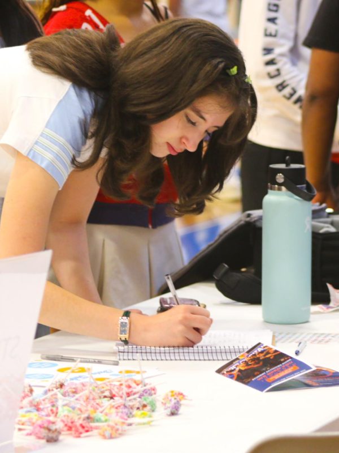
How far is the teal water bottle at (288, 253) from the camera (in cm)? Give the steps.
Endpoints: (290, 163), (284, 324)
Actual size ≈ 30.2 cm
Size in pixels = √((290 - 284)² + (324 - 163)²) = 161 px
Focal length ≈ 1760 px
Depth = focal length × actual size / size in pixels = 1760 × 30.2 / 161 = 330.1 cm
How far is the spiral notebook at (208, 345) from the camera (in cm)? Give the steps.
Endpoints: (115, 348), (273, 345)
Actual size ≈ 28.0 cm
Size in pixels = √((273 - 115)² + (348 - 345)²) = 158 px
Depth = focal length × actual size / size in pixels = 1760 × 28.0 / 158 = 311.9 cm
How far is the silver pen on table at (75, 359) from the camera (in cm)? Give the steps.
Endpoints: (40, 357), (119, 362)
Actual size ≈ 13.8 cm
Size in pixels = √((119 - 40)² + (362 - 357)²) = 79 px
Depth = focal length × actual size / size in pixels = 1760 × 13.8 / 79 = 307.4 cm
